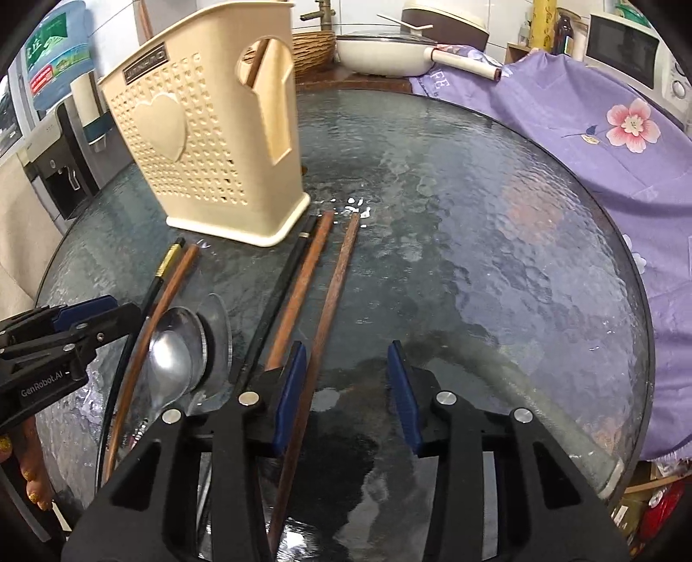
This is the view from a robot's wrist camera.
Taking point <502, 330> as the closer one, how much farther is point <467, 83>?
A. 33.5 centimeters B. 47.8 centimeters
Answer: A.
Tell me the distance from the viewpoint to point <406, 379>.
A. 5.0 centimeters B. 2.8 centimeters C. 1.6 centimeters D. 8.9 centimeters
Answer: D.
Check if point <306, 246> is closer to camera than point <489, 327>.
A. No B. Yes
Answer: A.
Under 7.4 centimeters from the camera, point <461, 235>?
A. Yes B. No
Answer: B.
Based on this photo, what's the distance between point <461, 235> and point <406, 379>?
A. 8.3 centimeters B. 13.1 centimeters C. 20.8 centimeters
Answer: B.
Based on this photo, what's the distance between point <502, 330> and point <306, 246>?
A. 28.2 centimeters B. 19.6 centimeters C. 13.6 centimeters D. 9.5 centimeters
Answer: C.
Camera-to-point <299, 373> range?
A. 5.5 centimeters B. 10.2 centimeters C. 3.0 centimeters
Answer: B.
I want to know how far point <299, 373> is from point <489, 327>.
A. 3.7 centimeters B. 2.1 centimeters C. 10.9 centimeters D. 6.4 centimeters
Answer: C.
